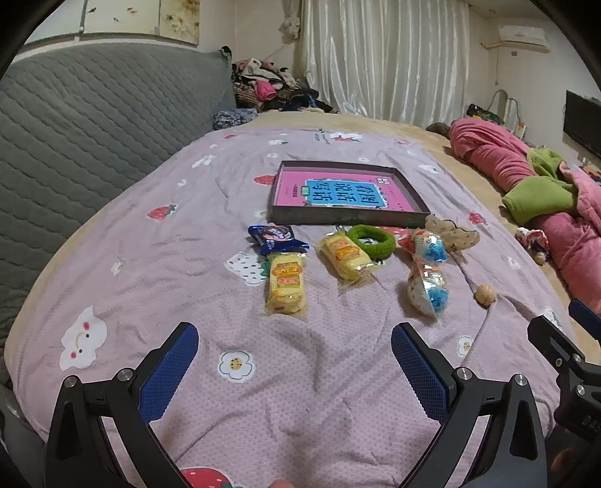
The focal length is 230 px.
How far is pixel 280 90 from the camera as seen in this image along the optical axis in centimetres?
160.1

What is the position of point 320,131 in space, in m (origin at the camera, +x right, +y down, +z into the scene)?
(0.102, -0.536, 0.888)

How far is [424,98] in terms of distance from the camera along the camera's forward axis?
6.805 feet

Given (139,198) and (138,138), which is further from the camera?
(138,138)

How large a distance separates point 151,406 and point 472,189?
2.861 ft

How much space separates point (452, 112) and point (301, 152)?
3033 millimetres

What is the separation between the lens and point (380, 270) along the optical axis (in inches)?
12.13

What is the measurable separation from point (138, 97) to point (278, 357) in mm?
928

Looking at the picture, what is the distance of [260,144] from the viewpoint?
0.732 m

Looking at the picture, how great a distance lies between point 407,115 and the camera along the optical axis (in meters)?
2.245

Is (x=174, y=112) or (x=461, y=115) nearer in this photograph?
(x=174, y=112)

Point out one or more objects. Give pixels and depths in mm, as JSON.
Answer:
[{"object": "walnut", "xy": [485, 295], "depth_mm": 251}, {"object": "lilac printed sheet", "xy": [188, 233], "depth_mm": 366}, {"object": "yellow cake pack", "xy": [286, 287], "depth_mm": 262}, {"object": "pink book", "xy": [338, 193], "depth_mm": 485}]

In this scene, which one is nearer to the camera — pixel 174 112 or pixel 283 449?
pixel 283 449

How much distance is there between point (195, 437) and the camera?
0.144m

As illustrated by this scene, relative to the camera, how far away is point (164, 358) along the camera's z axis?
0.244 ft

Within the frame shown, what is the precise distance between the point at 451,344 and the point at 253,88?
2.028 m

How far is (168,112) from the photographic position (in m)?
0.732

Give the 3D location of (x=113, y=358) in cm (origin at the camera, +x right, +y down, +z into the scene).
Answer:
(-21.2, 11.7, 18.6)
